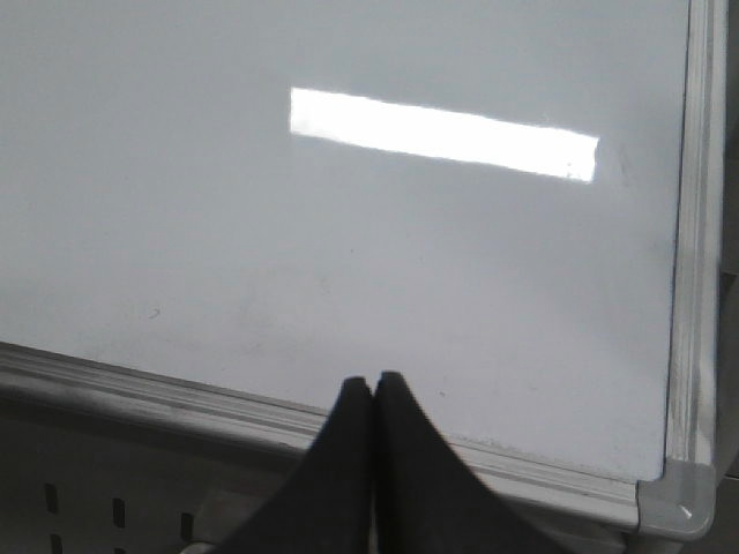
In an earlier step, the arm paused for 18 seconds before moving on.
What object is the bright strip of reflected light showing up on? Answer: Whiteboard
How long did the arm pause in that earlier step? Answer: The arm paused for 18 seconds.
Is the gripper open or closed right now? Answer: Closed
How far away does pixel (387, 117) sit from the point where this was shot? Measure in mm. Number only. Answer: 272
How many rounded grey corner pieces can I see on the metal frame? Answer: One
